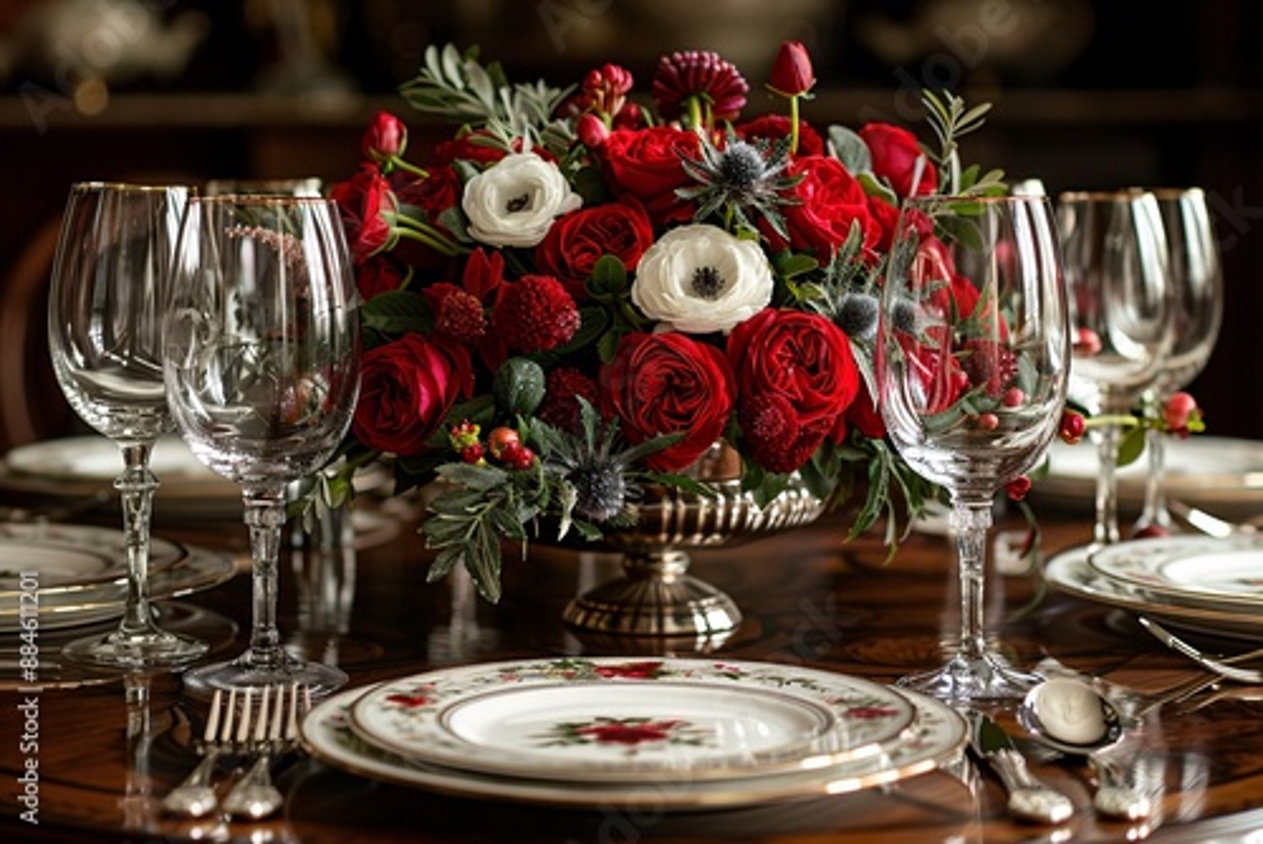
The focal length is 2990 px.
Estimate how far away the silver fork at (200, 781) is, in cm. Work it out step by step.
Opposite edges: (236, 692), (178, 816)
Physical size ≈ 5.4 cm
Size in pixels = √((236 − 178)² + (816 − 692)²) = 137 px
Depth = focal length × physical size ÷ size in pixels = 2990 × 5.4 ÷ 137 = 117.9 cm
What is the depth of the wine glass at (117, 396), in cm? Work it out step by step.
Opposite edges: (114, 184), (135, 669)
Physical size ≈ 23.2 cm
Size in pixels = √((135 − 114)² + (669 − 184)²) = 485 px
Depth = focal length × physical size ÷ size in pixels = 2990 × 23.2 ÷ 485 = 143.0 cm
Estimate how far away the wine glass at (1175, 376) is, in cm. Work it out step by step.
Opposite edges: (1193, 188), (1171, 532)
Physical size ≈ 20.0 cm
Size in pixels = √((1193 − 1171)² + (532 − 188)²) = 345 px
Depth = focal length × physical size ÷ size in pixels = 2990 × 20.0 ÷ 345 = 173.3 cm
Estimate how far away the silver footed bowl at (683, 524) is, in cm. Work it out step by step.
Opposite edges: (728, 443), (591, 634)
Physical size ≈ 11.5 cm
Size in pixels = √((728 − 591)² + (634 − 443)²) = 235 px
Depth = focal length × physical size ÷ size in pixels = 2990 × 11.5 ÷ 235 = 146.3 cm
